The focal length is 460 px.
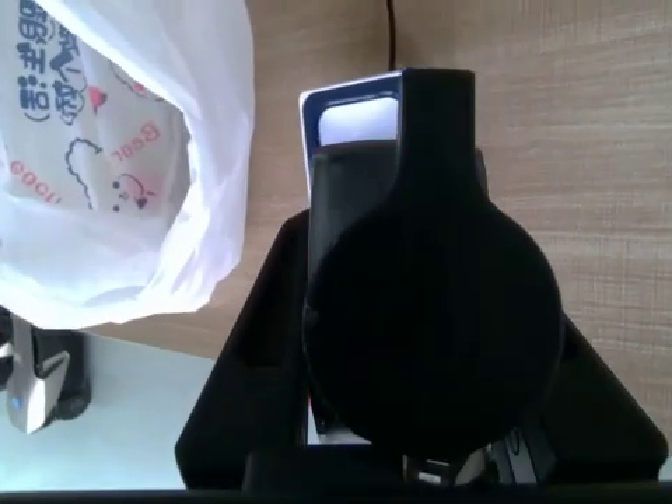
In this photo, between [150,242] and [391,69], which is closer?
[391,69]

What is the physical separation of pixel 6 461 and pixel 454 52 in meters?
2.98

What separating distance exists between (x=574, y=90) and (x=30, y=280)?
0.42 metres

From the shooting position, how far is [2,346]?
6.131 ft

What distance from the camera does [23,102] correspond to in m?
0.39

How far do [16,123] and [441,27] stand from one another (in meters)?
0.35

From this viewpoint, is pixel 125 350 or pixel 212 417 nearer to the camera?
pixel 212 417

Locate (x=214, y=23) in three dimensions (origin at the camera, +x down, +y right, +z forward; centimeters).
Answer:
(-17.7, -9.4, 35.4)

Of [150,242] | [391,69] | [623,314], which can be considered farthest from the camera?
[150,242]

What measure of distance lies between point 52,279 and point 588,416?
0.41 m

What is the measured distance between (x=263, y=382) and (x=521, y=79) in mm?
294

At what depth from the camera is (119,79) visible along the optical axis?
0.45 metres

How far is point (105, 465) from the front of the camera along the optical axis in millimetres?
1922

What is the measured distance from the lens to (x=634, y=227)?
0.885 ft

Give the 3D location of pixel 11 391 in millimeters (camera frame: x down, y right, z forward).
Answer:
(565, -1312, 1866)

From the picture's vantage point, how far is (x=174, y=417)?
1.70 m

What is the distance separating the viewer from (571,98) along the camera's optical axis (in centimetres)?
28.5

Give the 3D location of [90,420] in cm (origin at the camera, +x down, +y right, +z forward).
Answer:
(72.4, -105.2, 197.2)

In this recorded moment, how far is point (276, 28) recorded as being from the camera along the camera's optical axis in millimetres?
406

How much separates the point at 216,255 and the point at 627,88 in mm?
314

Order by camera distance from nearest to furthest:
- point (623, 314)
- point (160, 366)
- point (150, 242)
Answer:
point (623, 314), point (150, 242), point (160, 366)

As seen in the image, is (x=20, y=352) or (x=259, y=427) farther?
(x=20, y=352)

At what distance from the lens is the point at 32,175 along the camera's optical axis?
15.46 inches
